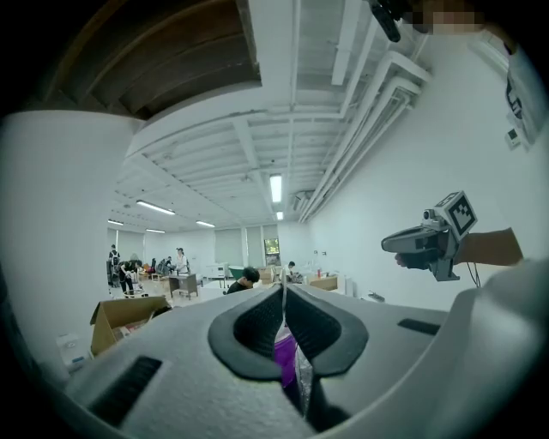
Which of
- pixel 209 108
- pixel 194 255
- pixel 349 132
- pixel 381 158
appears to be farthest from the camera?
pixel 194 255

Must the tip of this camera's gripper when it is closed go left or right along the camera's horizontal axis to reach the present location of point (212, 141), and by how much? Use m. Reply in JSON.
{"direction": "left", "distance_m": 0.920}

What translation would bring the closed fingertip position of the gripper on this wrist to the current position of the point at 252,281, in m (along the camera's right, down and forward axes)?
(-0.366, 0.800, 1.556)

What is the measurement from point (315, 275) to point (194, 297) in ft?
12.111

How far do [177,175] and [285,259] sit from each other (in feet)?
14.016

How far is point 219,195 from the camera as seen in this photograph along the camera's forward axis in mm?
3233

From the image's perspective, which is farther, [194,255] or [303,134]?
[194,255]

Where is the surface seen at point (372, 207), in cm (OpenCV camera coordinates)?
(140.0, -19.1, 168.4)

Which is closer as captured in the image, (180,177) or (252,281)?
(252,281)

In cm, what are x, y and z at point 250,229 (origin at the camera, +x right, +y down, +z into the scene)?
(-113.3, 39.1, 521.3)

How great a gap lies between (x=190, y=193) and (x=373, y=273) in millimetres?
3992

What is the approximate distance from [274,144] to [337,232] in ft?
7.956

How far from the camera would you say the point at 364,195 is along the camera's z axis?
1.848 m

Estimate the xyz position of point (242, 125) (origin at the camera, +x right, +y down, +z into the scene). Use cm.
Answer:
(-39.5, -102.6, 120.0)

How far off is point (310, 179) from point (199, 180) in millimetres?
2414

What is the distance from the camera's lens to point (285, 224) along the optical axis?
5.093 m

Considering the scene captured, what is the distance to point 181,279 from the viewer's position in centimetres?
335.8

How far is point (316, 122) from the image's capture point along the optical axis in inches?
53.57

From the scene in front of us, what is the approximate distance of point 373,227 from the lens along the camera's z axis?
1692mm

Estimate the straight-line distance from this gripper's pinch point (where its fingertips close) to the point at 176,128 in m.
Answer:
1.642

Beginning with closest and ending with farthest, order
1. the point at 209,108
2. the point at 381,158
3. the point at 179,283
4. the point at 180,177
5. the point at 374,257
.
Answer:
1. the point at 209,108
2. the point at 381,158
3. the point at 374,257
4. the point at 180,177
5. the point at 179,283

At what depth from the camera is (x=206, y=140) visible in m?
1.449

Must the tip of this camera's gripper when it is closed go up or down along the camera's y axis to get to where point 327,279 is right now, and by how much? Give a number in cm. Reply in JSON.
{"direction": "down", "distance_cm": 124.1}

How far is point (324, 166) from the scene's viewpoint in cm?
237.2

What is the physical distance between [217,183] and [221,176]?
380 mm

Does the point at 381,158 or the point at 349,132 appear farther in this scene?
the point at 381,158

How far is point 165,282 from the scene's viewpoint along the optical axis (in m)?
3.425
